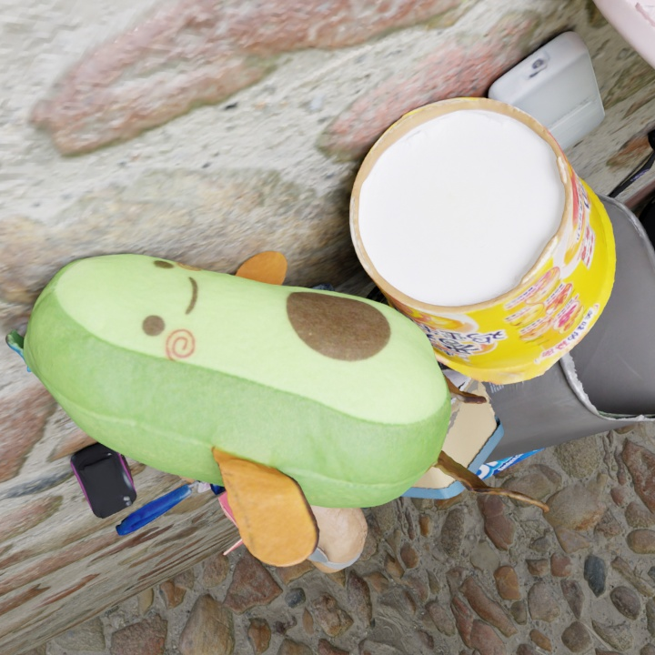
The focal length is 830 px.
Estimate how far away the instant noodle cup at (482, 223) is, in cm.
44.2
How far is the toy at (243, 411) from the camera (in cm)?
38.7
